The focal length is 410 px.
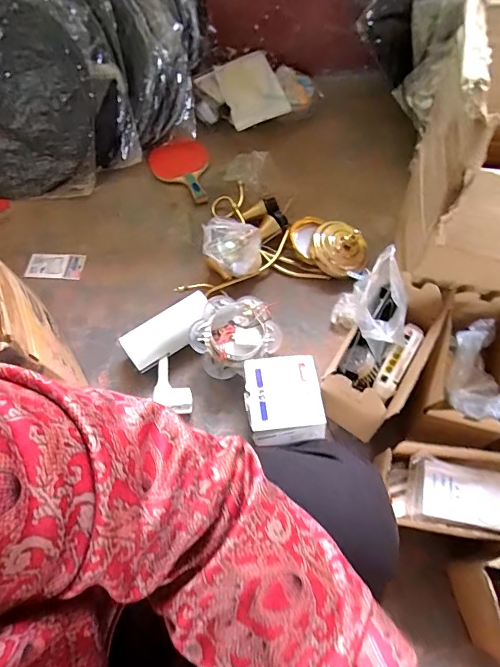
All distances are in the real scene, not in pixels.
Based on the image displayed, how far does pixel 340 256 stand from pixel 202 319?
1.083 ft

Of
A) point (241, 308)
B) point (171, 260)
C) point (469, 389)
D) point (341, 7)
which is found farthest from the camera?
point (341, 7)

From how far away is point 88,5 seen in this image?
1.03 meters

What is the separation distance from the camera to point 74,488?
156 mm

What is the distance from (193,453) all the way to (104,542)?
0.06 meters

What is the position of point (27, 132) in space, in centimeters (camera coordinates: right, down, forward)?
(-55.7, -50.2, 102.6)

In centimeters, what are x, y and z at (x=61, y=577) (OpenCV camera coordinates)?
(-7.5, 9.7, 16.2)

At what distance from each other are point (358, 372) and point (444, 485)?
18.8 cm

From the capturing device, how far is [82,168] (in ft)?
3.44

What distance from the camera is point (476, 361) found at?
628 millimetres

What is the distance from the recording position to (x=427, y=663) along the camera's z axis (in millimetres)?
578

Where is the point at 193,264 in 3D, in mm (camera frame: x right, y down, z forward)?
(-124, -150, 901)

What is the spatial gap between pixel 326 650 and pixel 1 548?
0.483 feet

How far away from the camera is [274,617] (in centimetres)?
18.9

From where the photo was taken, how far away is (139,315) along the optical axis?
35.30 inches

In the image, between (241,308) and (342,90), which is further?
(342,90)

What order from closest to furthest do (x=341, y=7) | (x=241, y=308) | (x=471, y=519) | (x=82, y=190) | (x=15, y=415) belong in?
(x=15, y=415) → (x=471, y=519) → (x=241, y=308) → (x=82, y=190) → (x=341, y=7)

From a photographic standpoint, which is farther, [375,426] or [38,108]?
[38,108]

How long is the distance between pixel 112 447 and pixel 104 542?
3.6cm

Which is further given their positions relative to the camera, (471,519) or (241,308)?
(241,308)

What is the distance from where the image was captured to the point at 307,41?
48.70 inches

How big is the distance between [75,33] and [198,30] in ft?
1.08

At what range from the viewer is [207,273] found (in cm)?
88.7
